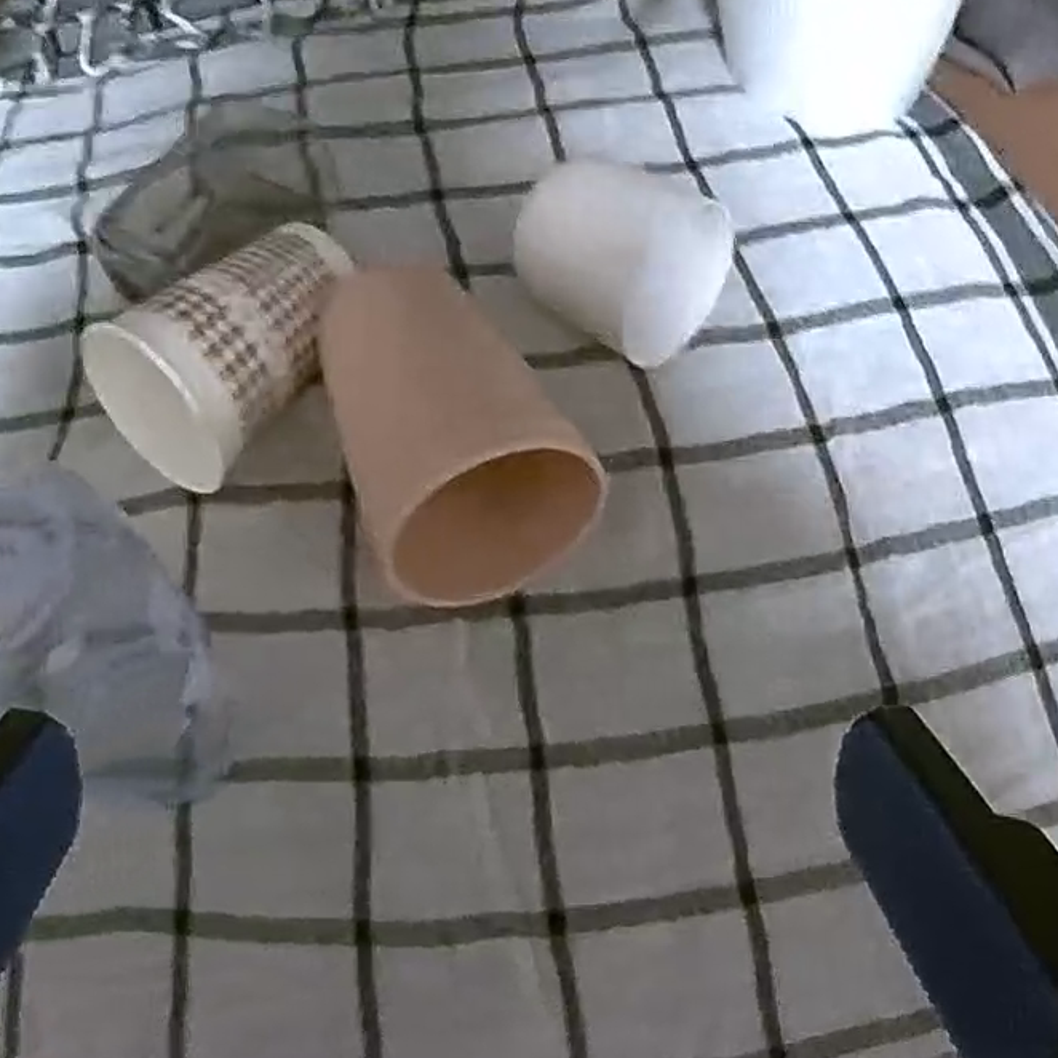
Comparing the tan cup at 419,457 and the white cup at 622,248, the smaller distance from the camera belongs to the tan cup.
Seen from the camera, the patterned paper cup at 205,363 lies at a depth of 0.33 m.
The checked cloth lies at roughly 0.27 m from the camera.
